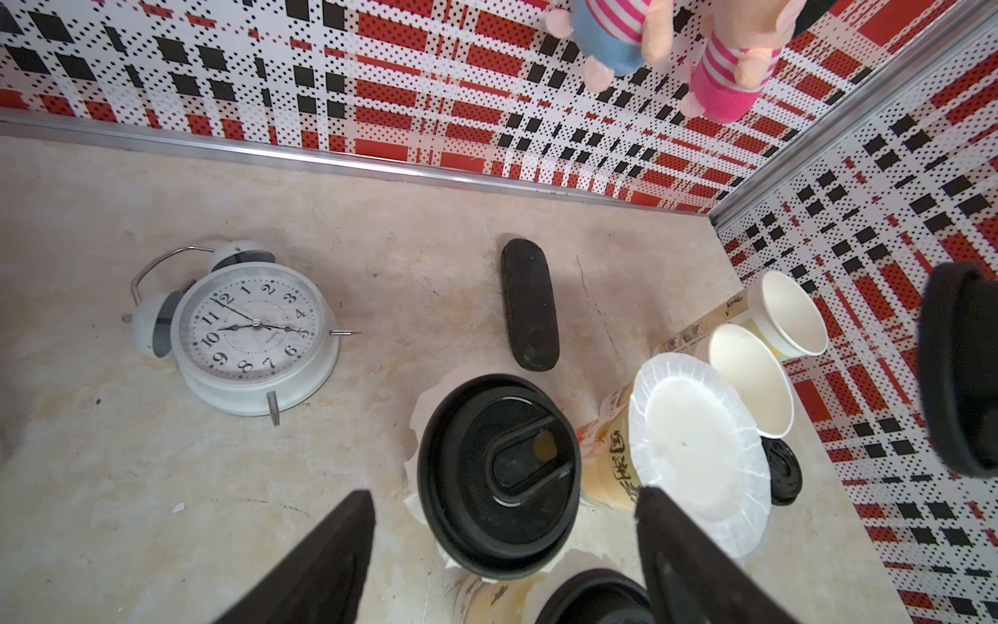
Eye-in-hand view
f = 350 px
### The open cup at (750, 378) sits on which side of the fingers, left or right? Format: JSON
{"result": "right"}

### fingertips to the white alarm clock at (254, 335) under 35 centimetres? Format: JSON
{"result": true}

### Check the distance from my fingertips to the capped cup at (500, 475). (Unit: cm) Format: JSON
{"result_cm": 7.5}

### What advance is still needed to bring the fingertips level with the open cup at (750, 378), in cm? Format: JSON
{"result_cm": 20.0}

